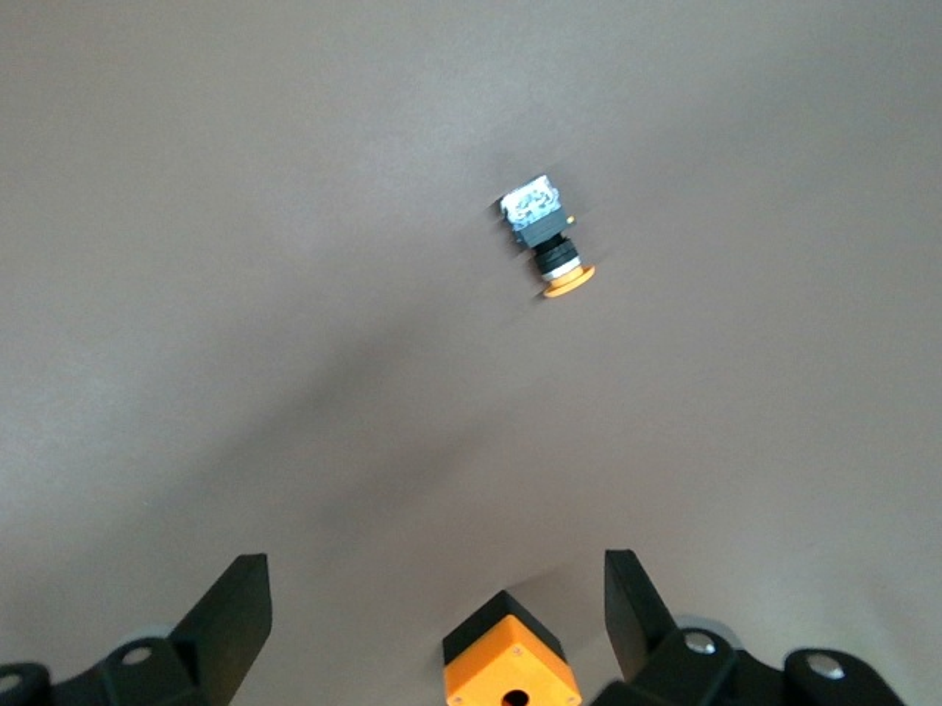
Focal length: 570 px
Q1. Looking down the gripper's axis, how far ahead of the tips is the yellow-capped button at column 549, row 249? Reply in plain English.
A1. Along where the gripper points, the separation between its tips and the yellow-capped button at column 549, row 249 is 23.1 centimetres.

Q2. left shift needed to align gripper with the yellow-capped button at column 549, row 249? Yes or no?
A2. No.

